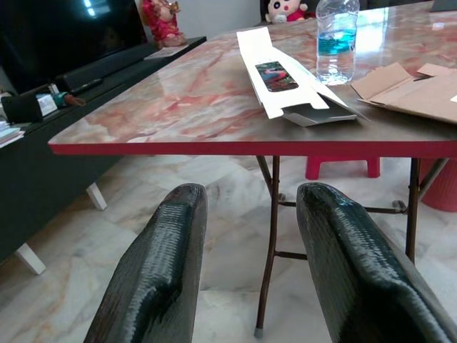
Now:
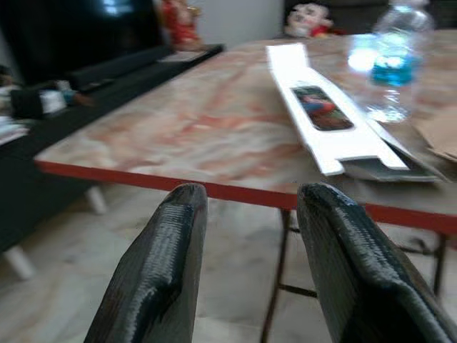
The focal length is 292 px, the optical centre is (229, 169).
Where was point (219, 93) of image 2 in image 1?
[198, 78]
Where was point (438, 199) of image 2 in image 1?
[360, 132]
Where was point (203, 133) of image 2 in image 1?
[185, 109]
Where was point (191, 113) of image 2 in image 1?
[175, 95]
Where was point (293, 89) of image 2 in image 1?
[256, 66]
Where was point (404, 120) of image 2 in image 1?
[347, 82]
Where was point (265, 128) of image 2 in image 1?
[236, 100]
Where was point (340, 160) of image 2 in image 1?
[282, 108]
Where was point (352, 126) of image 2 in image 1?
[297, 86]
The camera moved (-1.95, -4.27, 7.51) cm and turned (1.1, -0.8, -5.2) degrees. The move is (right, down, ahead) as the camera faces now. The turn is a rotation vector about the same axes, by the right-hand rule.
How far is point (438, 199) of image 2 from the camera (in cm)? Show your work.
Match in image 1: (360, 132)
Lens distortion: small
Without the rotation = (360, 132) rotated by (-1.1, 0.8, 5.2) degrees = (367, 150)
Parallax in x = 367 - 438 = -71 px
Pixels from centre = 367 - 229 = 138 px
Depth = (focal length · move right - pixels from centre · move ahead) / parallax = (292 · (-1.95) - 138 · 7.51) / (-71) = (-569.4 - 1036.38) / (-71) = -1605.78 / (-71) = 22.6 cm
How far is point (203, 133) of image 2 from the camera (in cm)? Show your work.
Match in image 1: (185, 109)
Lens distortion: small
Without the rotation = (185, 109) rotated by (-1.1, 0.8, 5.2) degrees = (195, 111)
Parallax in y = 111 - 133 = -22 px
Pixels from centre = 111 - 169 = -58 px
Depth = (focal length · move down - pixels from centre · move ahead) / parallax = (292 · (-4.27) - (-58) · 7.51) / (-22) = (-1246.84 - (-435.58)) / (-22) = -811.26 / (-22) = 36.9 cm
